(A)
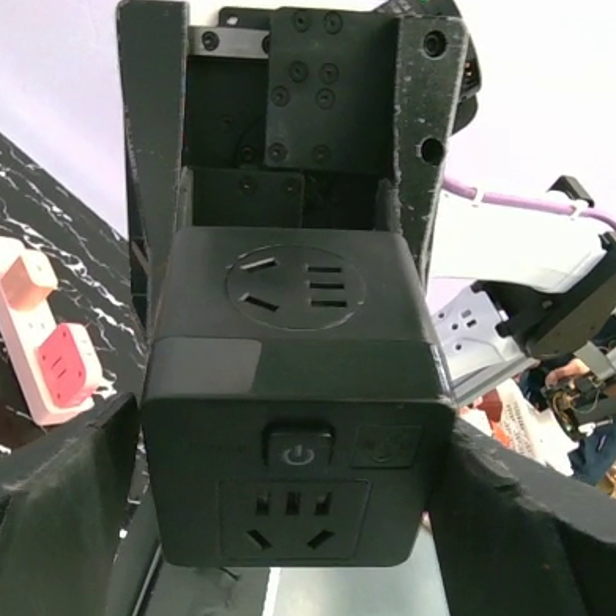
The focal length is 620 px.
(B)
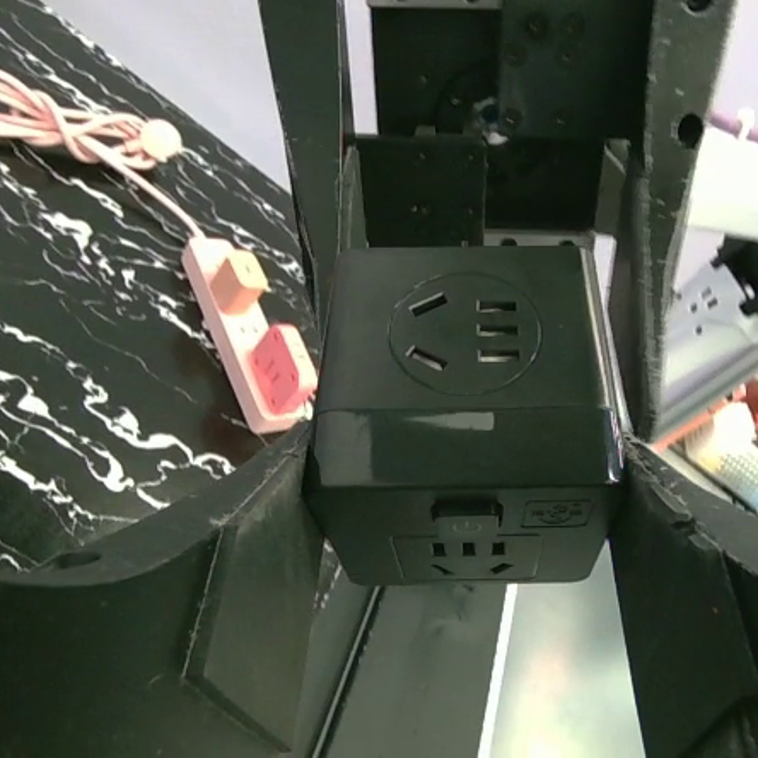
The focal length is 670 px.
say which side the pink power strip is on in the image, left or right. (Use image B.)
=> left
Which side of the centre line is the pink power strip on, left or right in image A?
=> left
